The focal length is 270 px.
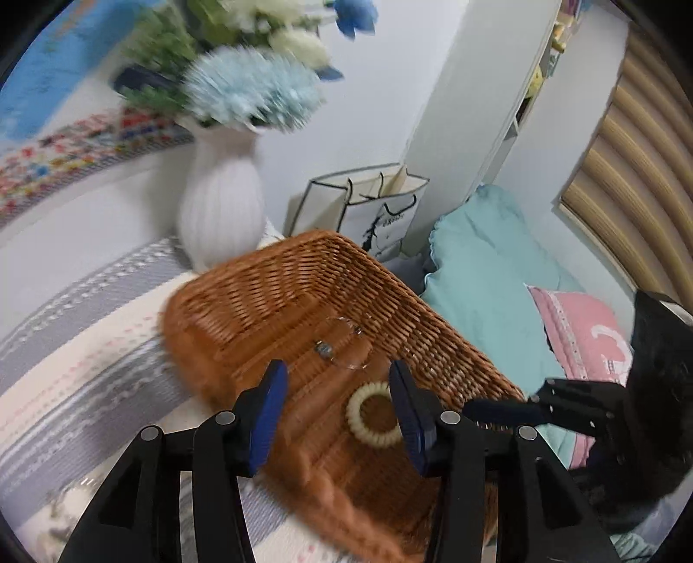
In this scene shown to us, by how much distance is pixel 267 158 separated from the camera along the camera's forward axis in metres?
0.33

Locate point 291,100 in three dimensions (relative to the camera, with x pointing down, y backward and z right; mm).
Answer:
(-138, -149, -35)

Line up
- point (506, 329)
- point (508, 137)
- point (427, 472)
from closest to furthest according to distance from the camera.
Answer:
point (427, 472) < point (506, 329) < point (508, 137)

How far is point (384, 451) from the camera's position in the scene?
18.4 cm

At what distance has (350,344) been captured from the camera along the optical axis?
248mm

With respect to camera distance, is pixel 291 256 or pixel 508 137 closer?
pixel 291 256

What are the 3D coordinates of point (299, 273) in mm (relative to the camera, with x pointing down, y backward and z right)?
(-23, -269, -42)

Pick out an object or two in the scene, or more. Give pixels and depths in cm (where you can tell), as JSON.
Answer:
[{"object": "cream coil hair tie", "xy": [368, 433]}, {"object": "small charm", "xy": [342, 347], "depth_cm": 24.3}, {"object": "pink pillow", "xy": [581, 329]}, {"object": "brown wicker basket", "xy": [303, 247], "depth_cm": 25.3}, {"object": "paper gift bag", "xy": [381, 208], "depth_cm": 46.5}]

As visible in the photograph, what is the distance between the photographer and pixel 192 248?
0.23 meters

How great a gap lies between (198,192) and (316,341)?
0.17 meters

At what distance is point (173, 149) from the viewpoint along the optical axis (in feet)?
0.69

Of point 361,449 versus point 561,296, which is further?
point 561,296

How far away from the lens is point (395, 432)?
0.19 metres

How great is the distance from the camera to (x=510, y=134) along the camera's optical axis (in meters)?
0.83

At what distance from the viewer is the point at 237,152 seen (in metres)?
0.18

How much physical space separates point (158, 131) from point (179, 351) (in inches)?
8.53

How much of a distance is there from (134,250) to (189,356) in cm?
19.6

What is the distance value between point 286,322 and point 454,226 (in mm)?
488
